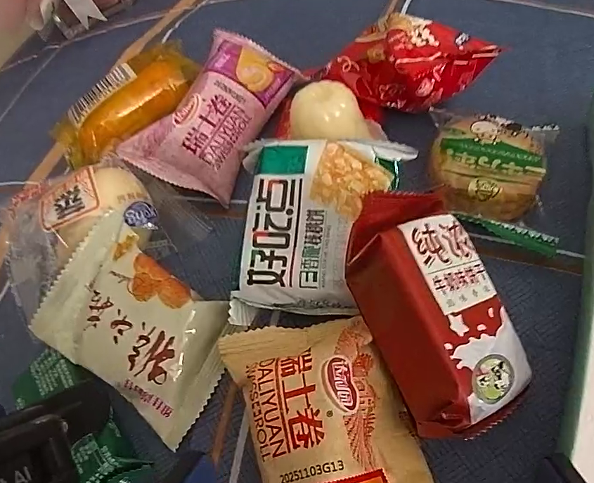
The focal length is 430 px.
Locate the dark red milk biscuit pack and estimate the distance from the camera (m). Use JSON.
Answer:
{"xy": [434, 316], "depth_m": 0.114}

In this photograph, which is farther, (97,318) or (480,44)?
(480,44)

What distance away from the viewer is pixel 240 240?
0.203m

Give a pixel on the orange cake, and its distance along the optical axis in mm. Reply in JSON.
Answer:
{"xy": [132, 105], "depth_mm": 239}

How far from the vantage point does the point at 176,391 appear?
160mm

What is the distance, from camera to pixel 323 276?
0.149m

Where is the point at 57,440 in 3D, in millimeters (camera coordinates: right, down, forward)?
(-66, 47, 93)

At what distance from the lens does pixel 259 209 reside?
16.1 cm

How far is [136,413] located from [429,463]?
124 millimetres

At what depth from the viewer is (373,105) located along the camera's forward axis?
0.212m

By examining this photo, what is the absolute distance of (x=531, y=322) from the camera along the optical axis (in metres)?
0.146

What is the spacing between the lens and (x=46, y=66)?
450mm

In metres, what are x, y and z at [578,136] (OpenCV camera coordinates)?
(0.141, -0.062, 0.186)

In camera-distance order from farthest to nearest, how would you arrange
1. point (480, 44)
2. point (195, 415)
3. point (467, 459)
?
1. point (480, 44)
2. point (195, 415)
3. point (467, 459)

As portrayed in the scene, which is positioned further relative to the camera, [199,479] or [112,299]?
[112,299]

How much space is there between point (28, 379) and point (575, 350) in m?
0.234

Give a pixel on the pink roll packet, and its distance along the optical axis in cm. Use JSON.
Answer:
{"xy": [215, 126], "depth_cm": 20.9}

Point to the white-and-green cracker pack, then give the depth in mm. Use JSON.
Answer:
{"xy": [300, 225], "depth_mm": 157}

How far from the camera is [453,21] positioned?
261 millimetres

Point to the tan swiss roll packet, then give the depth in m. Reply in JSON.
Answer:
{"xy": [343, 463], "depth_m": 0.107}

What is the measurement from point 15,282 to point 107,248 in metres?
0.055

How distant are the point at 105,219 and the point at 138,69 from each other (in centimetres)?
11.3
